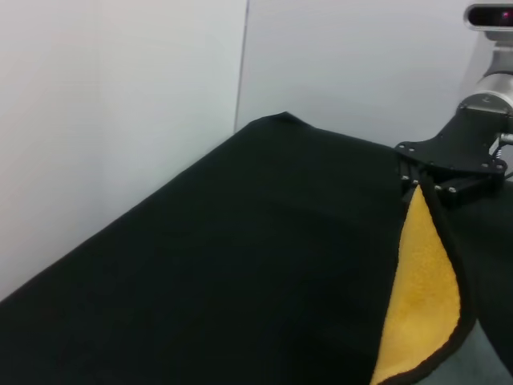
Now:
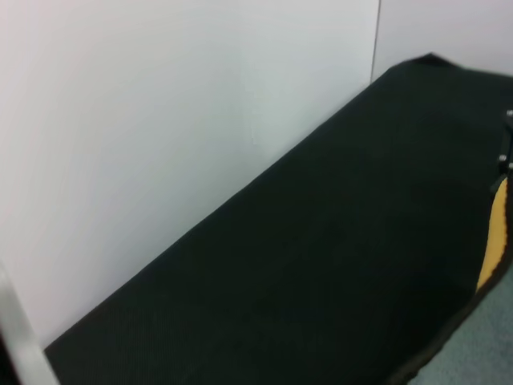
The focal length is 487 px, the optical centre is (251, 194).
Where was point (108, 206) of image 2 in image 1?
out of view
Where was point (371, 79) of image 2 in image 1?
[234, 130]
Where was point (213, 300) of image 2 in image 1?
[53, 347]
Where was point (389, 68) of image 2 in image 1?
[250, 122]
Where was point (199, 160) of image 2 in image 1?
[51, 200]
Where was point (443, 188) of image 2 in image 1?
[288, 235]
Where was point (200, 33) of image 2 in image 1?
[58, 74]
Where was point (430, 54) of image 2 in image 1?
[285, 113]
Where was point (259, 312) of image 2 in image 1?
[102, 358]
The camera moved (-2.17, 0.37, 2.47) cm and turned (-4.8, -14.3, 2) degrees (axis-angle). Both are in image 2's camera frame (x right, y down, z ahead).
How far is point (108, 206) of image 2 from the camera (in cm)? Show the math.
Same point in image 1: out of view, so can't triangulate
Depth ~ 50.1 cm
